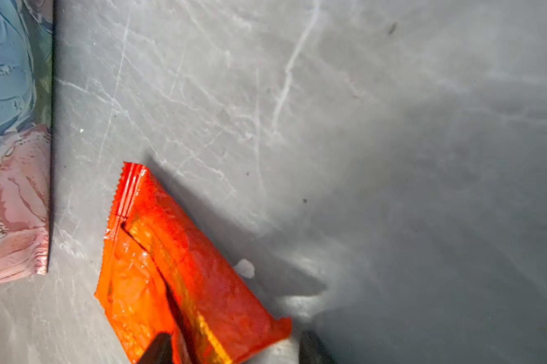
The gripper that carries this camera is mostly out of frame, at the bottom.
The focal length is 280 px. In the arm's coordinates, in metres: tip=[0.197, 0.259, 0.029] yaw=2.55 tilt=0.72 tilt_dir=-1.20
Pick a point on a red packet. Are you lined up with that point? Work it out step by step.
Red packet: pixel (187, 273)
Going straight down, the gripper lands at: (231, 347)
Offset right in the image ≈ -0.018 m
Offset up in the image ≈ 0.021 m
Image right, in the arm's axes = (cos(yaw), sin(yaw)) = (cos(2.55), sin(2.55)) = (-0.830, 0.558)
Image up, in the arm's axes = (-sin(yaw), cos(yaw)) = (-0.558, -0.830)
Move = offset right × image right + offset up × image up = -0.018 × (-0.830, 0.558) + 0.021 × (-0.558, -0.830) = (0.003, -0.027) m
New position = tip + move = (0.197, 0.259) + (0.003, -0.027) = (0.200, 0.232) m
Distance to move = √(0.003² + (-0.027)²) = 0.027 m
Lined up (within 0.02 m)? 0.027 ≥ 0.02, so no
